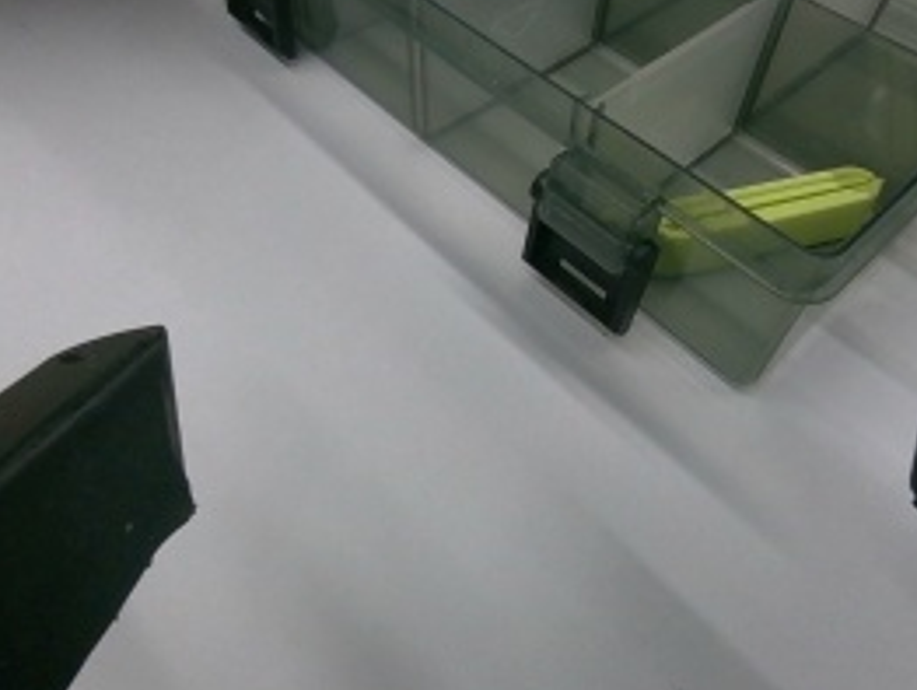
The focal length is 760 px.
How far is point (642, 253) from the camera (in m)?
0.14
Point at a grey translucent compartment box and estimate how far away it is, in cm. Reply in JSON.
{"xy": [698, 43], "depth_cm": 15.0}
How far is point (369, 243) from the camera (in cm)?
17.0
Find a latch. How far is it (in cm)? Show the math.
Position in the image: (593, 218)
Edges: (532, 186), (649, 280)
Size in the image = sqrt((649 - 532)**2 + (280 - 186)**2) = 150 px
True size ~ 2.8 cm
Distance = focal length * true size / size in the image = 760 * 2.8 / 150 = 14.2 cm
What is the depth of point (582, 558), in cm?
13.0
